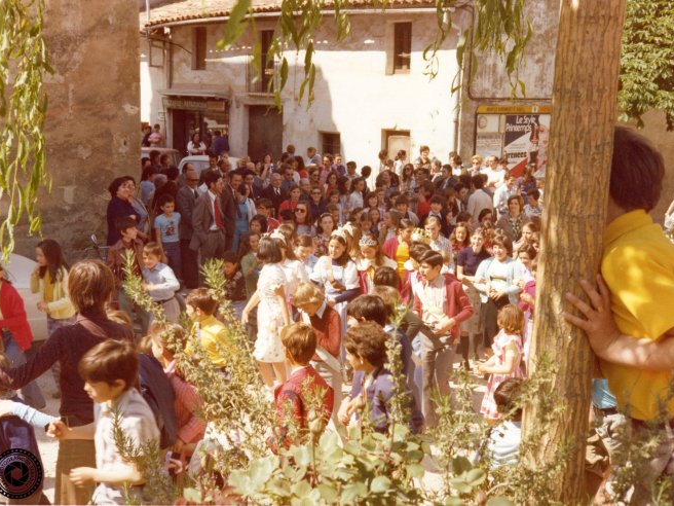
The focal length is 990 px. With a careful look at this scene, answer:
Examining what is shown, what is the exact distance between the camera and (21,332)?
8.16 metres

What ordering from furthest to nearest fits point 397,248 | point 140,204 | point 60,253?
point 140,204, point 397,248, point 60,253

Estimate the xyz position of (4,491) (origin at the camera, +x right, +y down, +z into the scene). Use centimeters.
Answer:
(-177, 126, 525)

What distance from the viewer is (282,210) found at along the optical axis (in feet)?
44.2

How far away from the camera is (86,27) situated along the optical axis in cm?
1365

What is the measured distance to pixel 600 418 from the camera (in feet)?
11.5

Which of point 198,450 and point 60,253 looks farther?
point 60,253

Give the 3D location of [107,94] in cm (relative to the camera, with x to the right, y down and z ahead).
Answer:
(-324, -224, 1393)

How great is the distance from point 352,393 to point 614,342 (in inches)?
122

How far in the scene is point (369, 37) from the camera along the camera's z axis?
83.5ft

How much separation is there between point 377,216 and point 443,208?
5.59 ft

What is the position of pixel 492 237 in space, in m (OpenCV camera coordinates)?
(1.69, -0.17, 10.67)

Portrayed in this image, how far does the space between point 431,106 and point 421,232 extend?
1362 cm

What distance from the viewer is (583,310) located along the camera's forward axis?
300 centimetres

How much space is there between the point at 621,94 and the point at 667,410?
2157 cm

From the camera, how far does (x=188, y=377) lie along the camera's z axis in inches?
139

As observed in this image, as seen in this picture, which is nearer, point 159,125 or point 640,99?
point 640,99

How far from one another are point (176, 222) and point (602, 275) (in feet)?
35.6

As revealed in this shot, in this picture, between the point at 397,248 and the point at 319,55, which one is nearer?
the point at 397,248

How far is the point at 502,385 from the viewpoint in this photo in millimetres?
5418

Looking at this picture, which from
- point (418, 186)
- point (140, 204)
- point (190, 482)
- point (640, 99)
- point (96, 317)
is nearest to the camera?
point (190, 482)

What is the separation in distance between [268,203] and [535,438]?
11.5 metres

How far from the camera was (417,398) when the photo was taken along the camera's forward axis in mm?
6683
